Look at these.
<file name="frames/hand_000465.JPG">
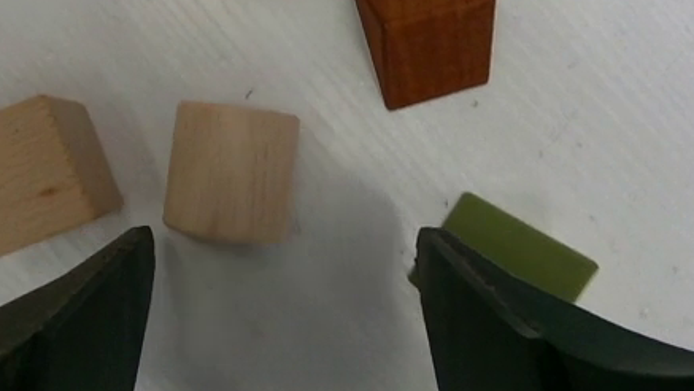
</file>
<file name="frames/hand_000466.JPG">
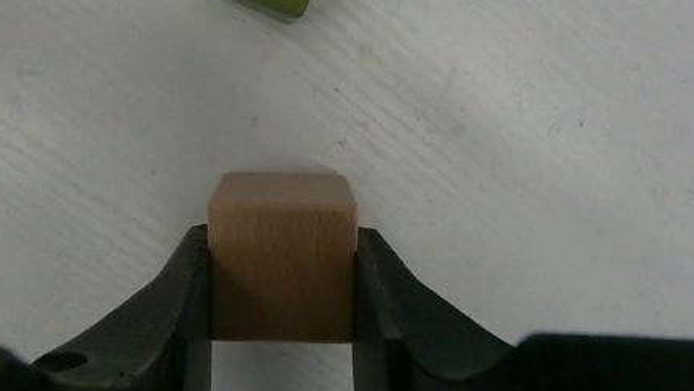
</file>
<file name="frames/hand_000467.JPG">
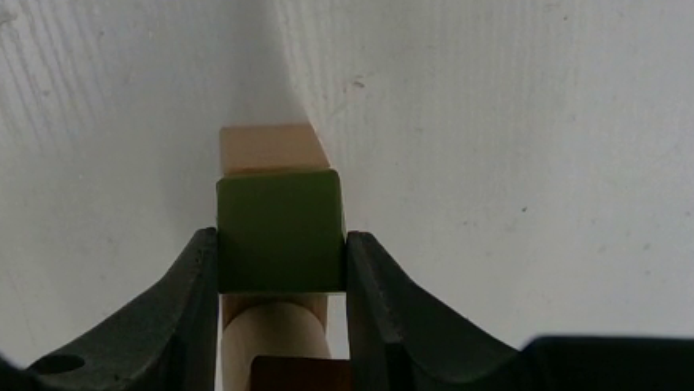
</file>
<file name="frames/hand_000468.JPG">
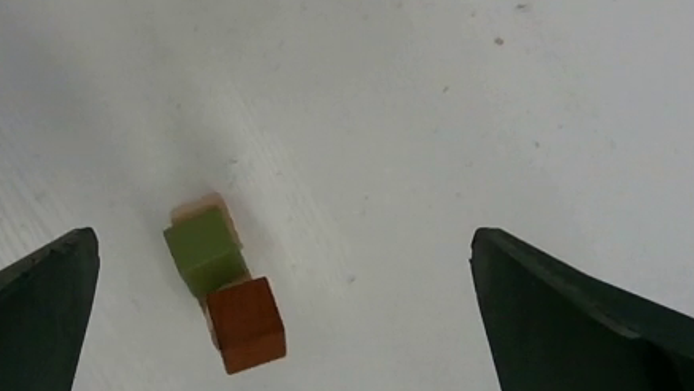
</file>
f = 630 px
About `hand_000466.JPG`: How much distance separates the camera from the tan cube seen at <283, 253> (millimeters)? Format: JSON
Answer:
{"result_mm": 128}
